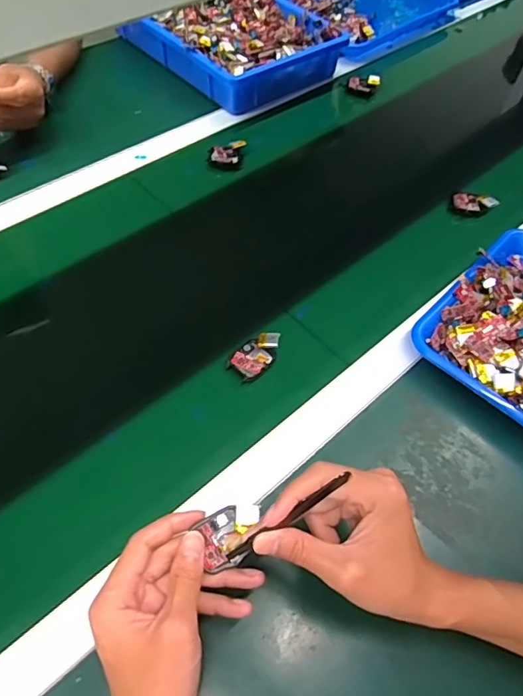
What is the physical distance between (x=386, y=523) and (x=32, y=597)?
28.2cm

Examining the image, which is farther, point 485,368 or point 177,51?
point 177,51

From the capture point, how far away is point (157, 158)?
2.218 feet

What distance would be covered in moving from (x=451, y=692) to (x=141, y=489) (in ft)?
0.938

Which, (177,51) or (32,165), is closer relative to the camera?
(32,165)

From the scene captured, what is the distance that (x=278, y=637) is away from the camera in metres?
0.366

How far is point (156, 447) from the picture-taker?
1.487ft

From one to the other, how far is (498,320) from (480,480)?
15.8 centimetres

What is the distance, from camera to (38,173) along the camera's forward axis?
64.2 centimetres

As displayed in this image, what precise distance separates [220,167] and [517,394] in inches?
18.36

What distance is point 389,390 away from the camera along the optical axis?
0.485 meters

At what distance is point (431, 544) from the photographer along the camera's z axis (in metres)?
0.408

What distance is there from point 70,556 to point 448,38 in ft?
3.698

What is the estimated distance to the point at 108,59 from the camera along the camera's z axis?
0.826m

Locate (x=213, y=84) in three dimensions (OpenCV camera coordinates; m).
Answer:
(-0.072, -0.389, 0.733)

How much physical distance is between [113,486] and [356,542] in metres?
0.226

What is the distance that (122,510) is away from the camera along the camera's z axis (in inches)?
16.99

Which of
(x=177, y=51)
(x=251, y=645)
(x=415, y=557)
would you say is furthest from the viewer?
(x=177, y=51)

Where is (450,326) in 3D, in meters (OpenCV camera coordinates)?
(0.197, -0.021, 0.516)

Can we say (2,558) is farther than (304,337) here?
No

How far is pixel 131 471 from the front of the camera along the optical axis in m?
0.443

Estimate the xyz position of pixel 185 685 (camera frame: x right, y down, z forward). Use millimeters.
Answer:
(-45, 201, 288)

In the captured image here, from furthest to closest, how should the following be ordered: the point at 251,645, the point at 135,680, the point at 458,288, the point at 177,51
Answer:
the point at 177,51
the point at 458,288
the point at 251,645
the point at 135,680
